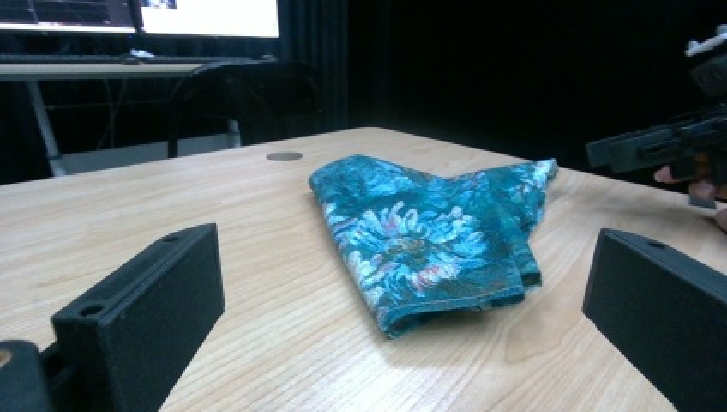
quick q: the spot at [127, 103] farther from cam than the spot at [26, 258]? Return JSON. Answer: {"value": true}
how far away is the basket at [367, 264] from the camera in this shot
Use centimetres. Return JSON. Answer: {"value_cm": null}
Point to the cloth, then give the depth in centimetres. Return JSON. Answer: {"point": [420, 236], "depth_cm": 24.8}
